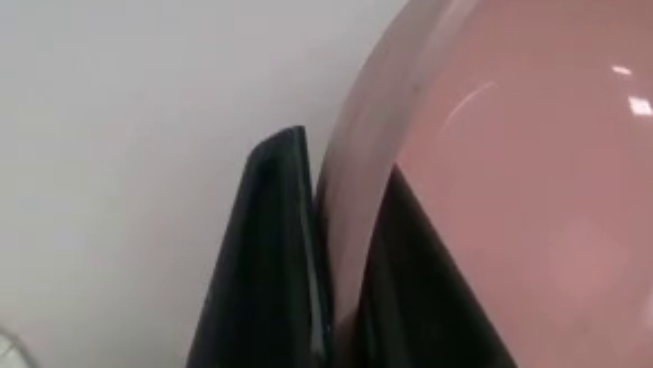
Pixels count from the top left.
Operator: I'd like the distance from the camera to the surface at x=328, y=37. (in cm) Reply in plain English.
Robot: I'd say 38 cm.
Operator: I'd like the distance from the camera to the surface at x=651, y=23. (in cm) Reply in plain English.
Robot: I'd say 15 cm.
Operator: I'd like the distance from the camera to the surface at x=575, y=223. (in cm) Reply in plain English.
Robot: I'd say 16 cm.
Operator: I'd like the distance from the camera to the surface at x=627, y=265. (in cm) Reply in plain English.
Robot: I'd say 17 cm.
